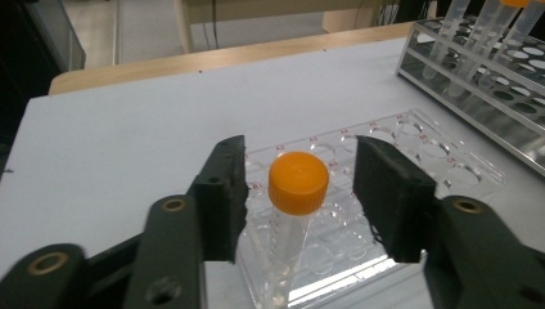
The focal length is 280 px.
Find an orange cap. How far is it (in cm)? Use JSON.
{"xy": [297, 171], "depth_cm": 9.5}
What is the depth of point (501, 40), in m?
0.306
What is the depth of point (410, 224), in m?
0.076
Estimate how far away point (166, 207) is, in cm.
7.3
